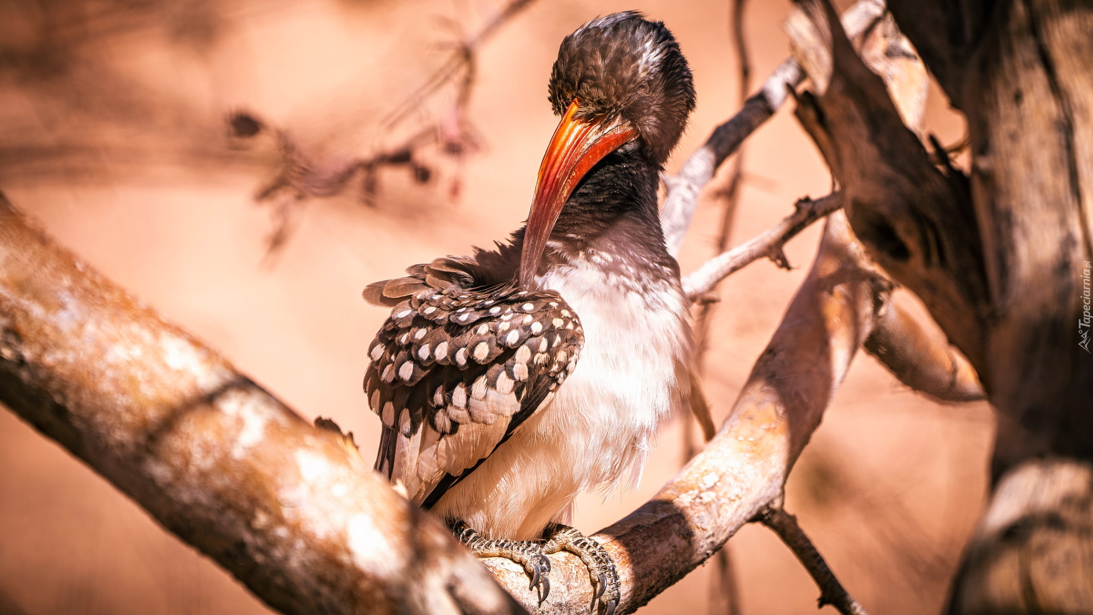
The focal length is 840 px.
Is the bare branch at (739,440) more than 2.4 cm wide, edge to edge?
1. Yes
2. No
1. Yes
